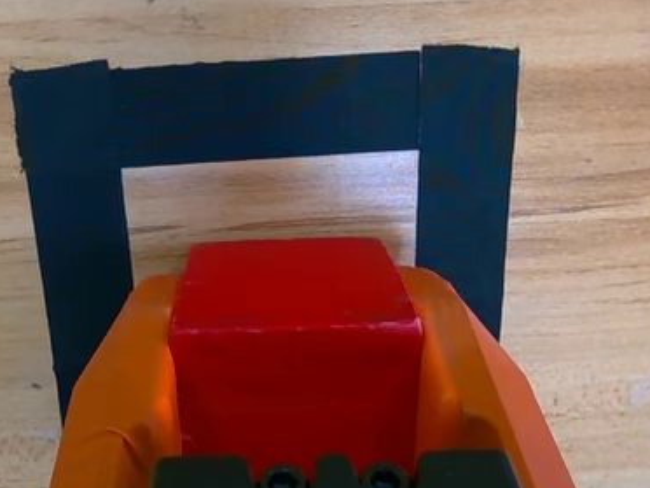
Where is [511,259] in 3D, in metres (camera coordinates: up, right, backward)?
(-0.004, 0.040, -0.157)

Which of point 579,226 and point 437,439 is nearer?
point 437,439

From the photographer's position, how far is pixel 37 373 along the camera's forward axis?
0.493 feet

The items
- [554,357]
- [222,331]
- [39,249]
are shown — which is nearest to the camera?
[222,331]

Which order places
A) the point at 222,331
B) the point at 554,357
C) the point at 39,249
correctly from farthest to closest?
the point at 554,357 > the point at 39,249 > the point at 222,331

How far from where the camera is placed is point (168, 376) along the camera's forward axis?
105 millimetres

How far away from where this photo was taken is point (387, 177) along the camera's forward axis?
14.8cm

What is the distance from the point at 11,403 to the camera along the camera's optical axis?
15.1 centimetres

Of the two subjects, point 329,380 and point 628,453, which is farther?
point 628,453

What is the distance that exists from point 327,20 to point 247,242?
47 millimetres

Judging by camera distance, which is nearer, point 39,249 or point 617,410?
point 39,249

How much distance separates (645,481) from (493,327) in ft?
0.196

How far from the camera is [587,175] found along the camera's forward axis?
0.154m

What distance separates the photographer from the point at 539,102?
14.8 cm

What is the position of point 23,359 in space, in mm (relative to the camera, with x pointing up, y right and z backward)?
(-26, -68, -149)

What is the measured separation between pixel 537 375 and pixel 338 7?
9.4cm

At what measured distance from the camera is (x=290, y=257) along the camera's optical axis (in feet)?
0.432

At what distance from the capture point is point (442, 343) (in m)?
0.111

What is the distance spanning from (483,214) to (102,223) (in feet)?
0.269

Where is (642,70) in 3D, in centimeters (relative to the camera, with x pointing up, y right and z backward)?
(3.5, 6.4, -14.9)

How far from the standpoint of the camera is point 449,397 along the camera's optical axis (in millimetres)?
102

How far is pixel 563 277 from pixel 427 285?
0.048m
